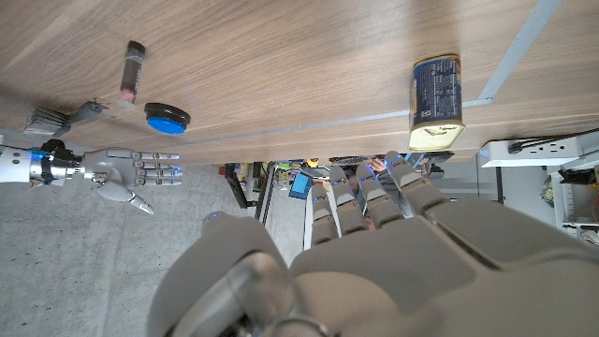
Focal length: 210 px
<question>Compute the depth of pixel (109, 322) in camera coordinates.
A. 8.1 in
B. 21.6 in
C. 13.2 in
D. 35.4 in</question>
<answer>D. 35.4 in</answer>
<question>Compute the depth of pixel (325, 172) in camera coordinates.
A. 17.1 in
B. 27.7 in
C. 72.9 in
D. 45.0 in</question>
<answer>C. 72.9 in</answer>
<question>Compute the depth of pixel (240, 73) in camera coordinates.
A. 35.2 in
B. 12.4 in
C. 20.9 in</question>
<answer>B. 12.4 in</answer>
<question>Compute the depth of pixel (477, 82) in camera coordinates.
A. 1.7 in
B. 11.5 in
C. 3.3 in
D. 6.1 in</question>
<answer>B. 11.5 in</answer>
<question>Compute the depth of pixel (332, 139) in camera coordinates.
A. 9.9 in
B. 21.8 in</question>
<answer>B. 21.8 in</answer>
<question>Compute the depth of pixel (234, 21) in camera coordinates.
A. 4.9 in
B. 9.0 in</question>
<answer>B. 9.0 in</answer>
